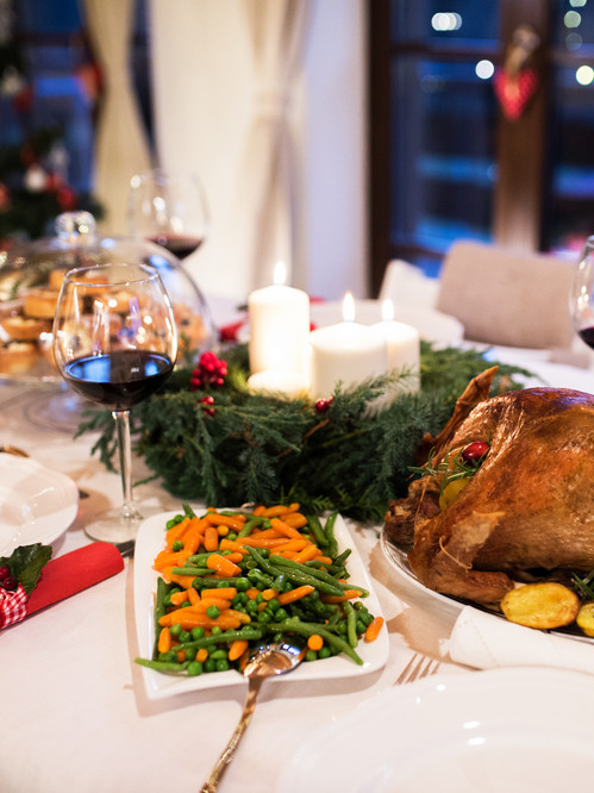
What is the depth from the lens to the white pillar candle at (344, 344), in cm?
126.3
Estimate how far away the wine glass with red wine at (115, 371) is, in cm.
109.8
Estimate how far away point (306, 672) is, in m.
0.885
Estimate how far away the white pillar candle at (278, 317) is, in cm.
137.8
